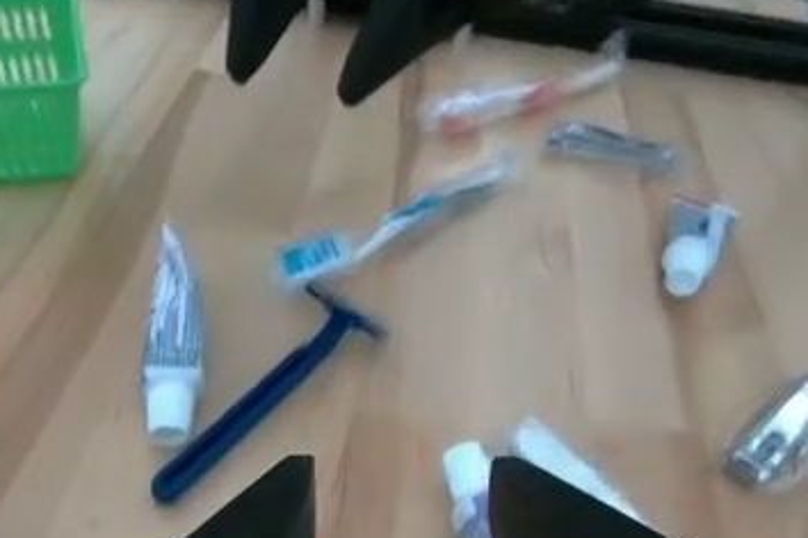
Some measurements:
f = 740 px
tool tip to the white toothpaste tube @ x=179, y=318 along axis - 7.0in
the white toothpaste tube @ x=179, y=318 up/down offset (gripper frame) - down by 1.0in
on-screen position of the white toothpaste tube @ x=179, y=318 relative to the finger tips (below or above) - above
